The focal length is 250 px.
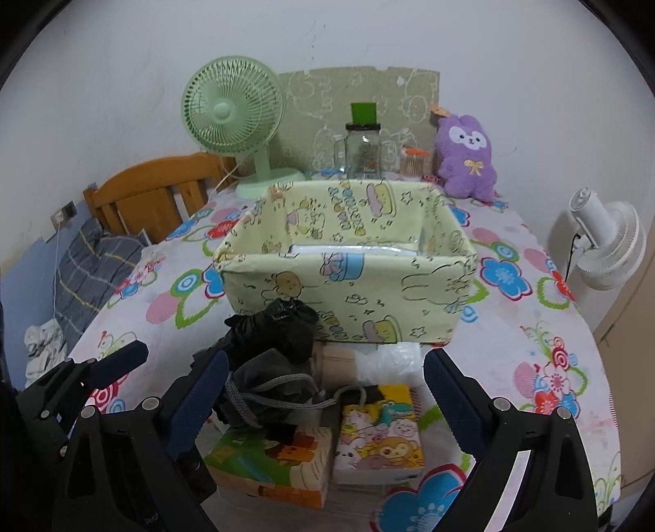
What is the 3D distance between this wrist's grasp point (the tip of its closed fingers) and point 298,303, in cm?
4.3

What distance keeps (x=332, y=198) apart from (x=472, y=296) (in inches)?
7.77

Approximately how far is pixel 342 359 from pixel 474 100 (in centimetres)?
64.8

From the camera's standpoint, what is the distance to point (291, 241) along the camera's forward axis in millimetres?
328

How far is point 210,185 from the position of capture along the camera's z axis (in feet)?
2.321

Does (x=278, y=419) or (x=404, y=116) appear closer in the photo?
(x=278, y=419)

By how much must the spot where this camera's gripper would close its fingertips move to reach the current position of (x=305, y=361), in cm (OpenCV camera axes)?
(-1.5, 1.8, 3.6)

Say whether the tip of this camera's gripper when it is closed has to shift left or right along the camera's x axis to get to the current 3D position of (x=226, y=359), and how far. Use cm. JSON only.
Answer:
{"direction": "left", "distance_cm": 4.7}

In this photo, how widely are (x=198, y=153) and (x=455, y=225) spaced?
0.728m

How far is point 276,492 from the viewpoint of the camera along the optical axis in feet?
0.320

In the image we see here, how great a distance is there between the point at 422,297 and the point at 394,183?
152mm

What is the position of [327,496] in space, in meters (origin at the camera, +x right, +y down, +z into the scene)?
(0.001, 0.147, 0.125)

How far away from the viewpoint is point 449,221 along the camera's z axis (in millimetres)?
194

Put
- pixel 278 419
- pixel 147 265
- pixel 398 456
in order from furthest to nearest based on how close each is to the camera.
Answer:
pixel 147 265 > pixel 278 419 > pixel 398 456

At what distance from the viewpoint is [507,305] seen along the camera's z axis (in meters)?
0.234

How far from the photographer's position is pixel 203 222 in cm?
46.3

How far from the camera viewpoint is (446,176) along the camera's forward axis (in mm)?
456

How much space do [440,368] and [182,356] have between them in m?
0.241

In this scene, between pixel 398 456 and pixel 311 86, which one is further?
pixel 311 86

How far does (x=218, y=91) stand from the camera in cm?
32.6

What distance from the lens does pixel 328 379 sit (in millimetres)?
169

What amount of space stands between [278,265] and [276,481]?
0.440 feet

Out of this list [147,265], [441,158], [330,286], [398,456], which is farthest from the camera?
[441,158]

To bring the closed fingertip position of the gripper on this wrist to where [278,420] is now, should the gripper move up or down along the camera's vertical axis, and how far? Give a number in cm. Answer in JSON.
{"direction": "down", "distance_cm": 5.3}

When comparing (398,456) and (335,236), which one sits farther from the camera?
(335,236)

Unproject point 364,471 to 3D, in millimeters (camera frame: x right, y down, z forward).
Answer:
(21, 103, 106)

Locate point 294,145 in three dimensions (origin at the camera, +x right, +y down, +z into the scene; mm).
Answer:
(-83, -360, 598)
